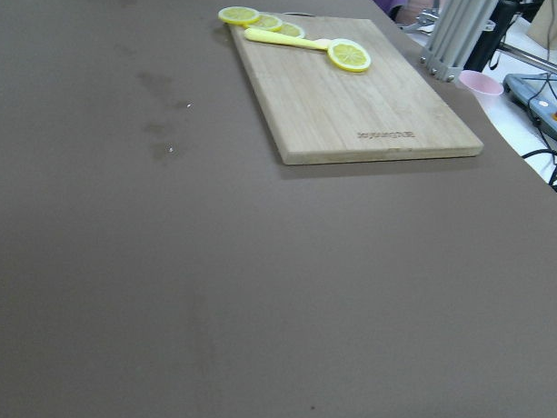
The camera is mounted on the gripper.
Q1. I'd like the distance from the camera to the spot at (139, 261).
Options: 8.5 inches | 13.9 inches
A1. 13.9 inches

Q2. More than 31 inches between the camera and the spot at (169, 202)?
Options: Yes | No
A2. No

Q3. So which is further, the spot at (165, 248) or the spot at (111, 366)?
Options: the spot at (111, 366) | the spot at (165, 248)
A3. the spot at (165, 248)

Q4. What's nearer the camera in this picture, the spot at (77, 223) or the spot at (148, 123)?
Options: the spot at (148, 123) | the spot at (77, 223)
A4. the spot at (77, 223)

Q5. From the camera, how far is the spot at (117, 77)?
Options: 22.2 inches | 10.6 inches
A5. 22.2 inches

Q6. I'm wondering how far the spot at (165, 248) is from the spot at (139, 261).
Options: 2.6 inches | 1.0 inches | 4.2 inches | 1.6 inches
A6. 1.0 inches

